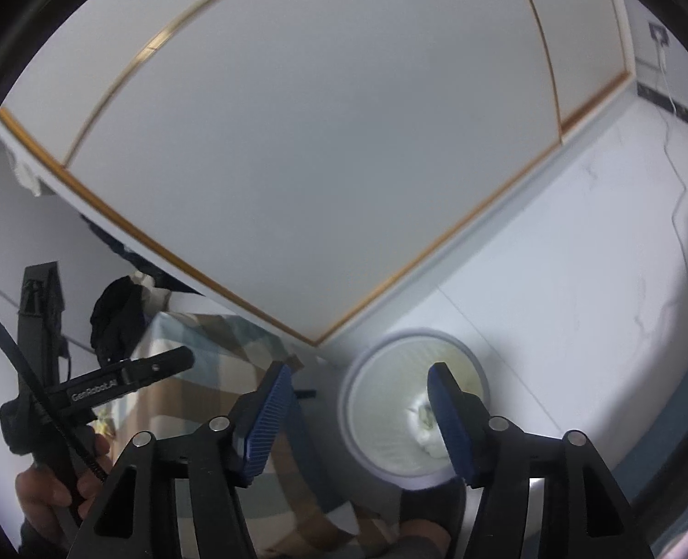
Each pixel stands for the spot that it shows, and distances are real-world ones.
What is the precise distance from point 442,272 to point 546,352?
28.4 cm

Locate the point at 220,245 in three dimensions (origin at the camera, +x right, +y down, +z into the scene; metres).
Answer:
(-0.170, -0.048, 0.362)

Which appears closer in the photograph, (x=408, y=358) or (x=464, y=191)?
(x=408, y=358)

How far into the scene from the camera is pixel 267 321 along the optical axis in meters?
0.477

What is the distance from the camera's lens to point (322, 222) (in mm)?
410

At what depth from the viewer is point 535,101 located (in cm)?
38.5

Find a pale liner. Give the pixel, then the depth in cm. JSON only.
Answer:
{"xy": [380, 375], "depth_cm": 40.2}

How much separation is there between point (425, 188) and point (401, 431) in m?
0.421

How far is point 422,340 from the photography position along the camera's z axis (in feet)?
1.182

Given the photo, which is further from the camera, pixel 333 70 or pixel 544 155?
pixel 544 155

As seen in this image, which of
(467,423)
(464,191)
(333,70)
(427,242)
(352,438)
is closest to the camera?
(467,423)

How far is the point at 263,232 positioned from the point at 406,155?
0.237 m

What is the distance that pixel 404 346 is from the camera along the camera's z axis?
14.79 inches

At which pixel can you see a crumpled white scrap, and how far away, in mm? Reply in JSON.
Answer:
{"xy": [426, 427], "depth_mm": 434}

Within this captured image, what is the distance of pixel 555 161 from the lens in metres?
0.516

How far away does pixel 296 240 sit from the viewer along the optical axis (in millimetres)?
411

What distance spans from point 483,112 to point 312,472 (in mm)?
633

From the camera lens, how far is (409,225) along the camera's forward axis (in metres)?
0.479

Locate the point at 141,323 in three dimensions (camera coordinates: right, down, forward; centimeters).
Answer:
(-101.9, 20.2, 113.7)
